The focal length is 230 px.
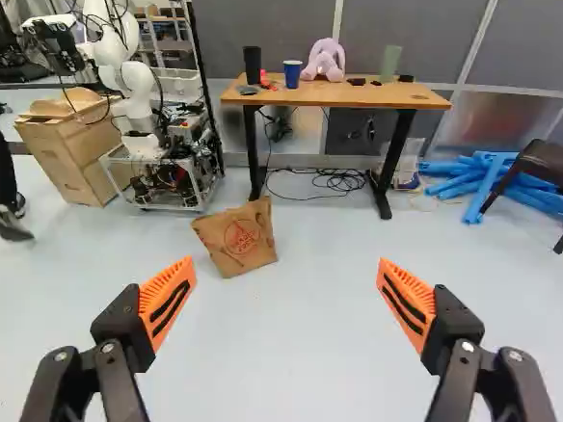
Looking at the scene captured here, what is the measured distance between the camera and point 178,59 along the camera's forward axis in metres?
3.342

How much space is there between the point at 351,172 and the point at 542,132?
4.685ft

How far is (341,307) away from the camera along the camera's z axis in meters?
1.006

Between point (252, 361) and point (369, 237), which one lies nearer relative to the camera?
point (252, 361)

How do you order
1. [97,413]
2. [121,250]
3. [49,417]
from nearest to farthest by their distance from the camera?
1. [49,417]
2. [97,413]
3. [121,250]

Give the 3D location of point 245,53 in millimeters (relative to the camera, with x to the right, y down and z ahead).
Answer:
(-177, -774, 1149)

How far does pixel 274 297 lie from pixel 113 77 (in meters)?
1.209

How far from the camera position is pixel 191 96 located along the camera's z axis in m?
1.331

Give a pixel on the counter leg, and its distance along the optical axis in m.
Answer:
(254, 154), 1.420 m

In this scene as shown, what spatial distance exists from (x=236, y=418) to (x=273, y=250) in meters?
0.654

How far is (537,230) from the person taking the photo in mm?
1326

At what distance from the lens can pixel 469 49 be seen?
4.441 feet

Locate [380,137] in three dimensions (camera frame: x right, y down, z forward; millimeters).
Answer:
(729, -543, 1695)

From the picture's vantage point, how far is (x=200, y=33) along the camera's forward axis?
1416 millimetres

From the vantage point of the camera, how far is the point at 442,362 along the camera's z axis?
105mm

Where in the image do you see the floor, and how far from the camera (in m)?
[355, 352], 0.866 m

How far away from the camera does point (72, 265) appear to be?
1.148 metres

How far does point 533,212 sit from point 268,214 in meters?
1.765

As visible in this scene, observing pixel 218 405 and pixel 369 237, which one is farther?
pixel 369 237
